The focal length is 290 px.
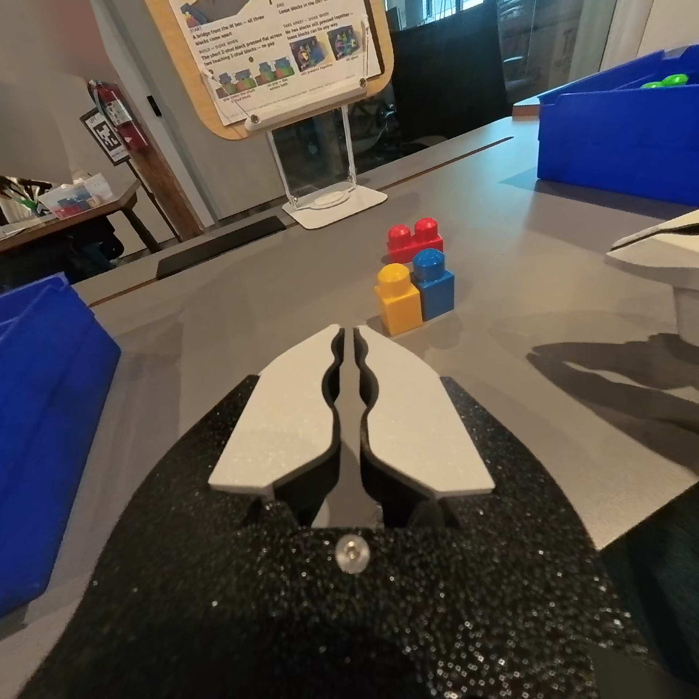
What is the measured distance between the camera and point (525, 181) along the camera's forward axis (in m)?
0.454

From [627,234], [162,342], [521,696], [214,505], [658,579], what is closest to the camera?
[521,696]

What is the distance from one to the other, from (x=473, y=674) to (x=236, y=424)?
0.065 metres

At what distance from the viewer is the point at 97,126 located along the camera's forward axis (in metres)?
2.088

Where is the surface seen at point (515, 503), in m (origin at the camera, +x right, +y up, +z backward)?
(0.034, -0.032, -0.061)

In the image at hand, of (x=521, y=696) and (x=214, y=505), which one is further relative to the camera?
(x=214, y=505)

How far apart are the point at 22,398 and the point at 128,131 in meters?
2.480

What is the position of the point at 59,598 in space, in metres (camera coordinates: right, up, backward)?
(-0.170, -0.146, -0.172)

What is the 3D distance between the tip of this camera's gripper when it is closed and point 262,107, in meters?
0.519

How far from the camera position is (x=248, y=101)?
463 millimetres

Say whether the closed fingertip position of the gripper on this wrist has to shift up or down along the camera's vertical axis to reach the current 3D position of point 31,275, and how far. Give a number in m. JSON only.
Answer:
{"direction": "up", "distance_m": 0.416}

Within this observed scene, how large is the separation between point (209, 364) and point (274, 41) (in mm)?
507

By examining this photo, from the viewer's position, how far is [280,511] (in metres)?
0.058

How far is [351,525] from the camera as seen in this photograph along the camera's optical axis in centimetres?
16.3

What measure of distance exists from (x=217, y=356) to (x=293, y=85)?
1.525ft

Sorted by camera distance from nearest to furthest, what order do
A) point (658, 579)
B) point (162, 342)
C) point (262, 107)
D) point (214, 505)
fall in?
1. point (214, 505)
2. point (658, 579)
3. point (162, 342)
4. point (262, 107)

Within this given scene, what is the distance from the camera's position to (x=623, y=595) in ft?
0.431

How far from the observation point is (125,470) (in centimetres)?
23.0

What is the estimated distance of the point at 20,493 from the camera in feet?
0.606

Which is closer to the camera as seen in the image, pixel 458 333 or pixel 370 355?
pixel 370 355

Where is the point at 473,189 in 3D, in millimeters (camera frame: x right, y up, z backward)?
(204, 264, -483)

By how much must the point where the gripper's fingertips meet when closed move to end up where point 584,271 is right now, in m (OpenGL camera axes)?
(0.217, 0.063, -0.128)

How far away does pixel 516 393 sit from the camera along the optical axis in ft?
0.650

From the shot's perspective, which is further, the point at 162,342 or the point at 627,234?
the point at 162,342

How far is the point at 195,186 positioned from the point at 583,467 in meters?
4.155

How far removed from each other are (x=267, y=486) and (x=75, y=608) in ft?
0.681

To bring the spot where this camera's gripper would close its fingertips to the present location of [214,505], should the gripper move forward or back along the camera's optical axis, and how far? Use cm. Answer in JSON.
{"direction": "back", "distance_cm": 8.4}
